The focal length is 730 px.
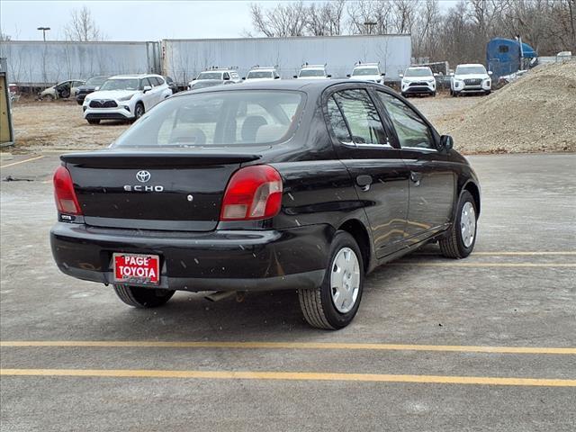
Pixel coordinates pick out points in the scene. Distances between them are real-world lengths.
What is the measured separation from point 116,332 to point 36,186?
945 centimetres

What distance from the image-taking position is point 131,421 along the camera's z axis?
12.2ft

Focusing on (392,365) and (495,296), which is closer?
(392,365)

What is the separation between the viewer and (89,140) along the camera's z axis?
2319cm

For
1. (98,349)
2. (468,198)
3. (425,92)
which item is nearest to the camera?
(98,349)

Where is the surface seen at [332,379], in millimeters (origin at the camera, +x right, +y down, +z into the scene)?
(253, 926, 4141)

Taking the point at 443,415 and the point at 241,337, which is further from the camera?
the point at 241,337

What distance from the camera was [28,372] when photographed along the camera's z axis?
4.52 metres

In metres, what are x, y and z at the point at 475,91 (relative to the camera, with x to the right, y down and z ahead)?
(9.74, -6.47, 37.91)

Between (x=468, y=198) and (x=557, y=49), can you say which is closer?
(x=468, y=198)

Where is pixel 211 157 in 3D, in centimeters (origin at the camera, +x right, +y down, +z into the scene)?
(-45, -35, 436)

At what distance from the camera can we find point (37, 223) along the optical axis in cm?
980

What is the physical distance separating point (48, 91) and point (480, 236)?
42819 mm

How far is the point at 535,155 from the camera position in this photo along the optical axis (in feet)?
57.3

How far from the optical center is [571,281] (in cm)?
600

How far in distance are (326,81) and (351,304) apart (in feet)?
5.51

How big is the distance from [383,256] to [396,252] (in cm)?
24

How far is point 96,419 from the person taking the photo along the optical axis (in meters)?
3.77

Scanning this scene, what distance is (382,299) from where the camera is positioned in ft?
18.6

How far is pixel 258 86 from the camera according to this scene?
5.47 meters

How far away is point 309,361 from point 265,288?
1.71ft

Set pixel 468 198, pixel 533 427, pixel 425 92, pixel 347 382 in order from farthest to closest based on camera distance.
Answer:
pixel 425 92
pixel 468 198
pixel 347 382
pixel 533 427

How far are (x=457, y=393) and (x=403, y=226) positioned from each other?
6.79 ft
